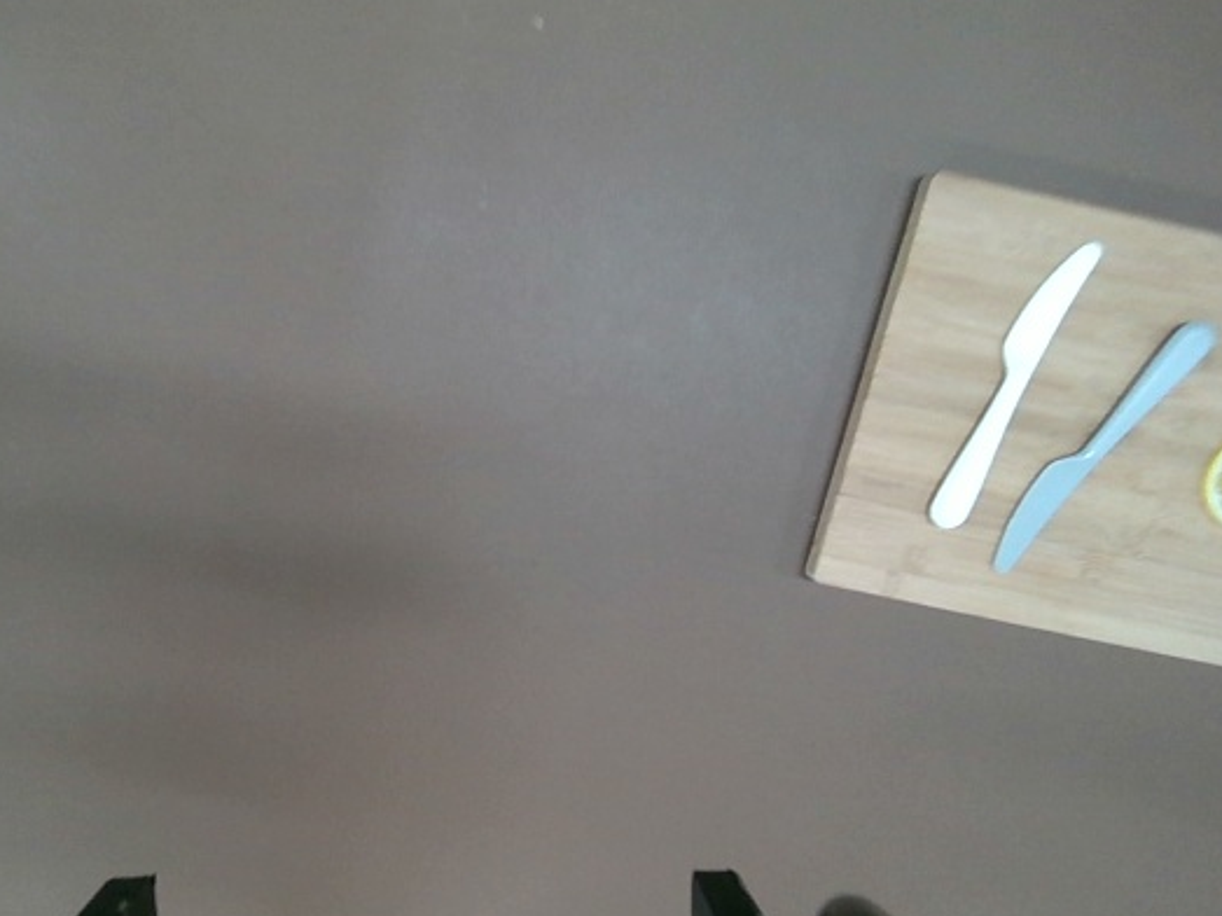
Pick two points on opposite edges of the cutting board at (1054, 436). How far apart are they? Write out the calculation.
True span ~ 24.2 cm
Edges: (1015, 621), (1103, 208)
Apparent span = sqrt((1103 - 1015)**2 + (621 - 208)**2) = 422 px
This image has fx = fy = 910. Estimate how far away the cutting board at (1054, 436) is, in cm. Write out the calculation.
Depth = focal length * true span / apparent span = 910 * 24.2 / 422 = 52.2 cm
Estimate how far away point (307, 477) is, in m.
0.545
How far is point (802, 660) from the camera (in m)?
0.572
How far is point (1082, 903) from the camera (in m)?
0.612
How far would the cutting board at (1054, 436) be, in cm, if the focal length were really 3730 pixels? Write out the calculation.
Depth = focal length * true span / apparent span = 3730 * 24.2 / 422 = 213.9 cm
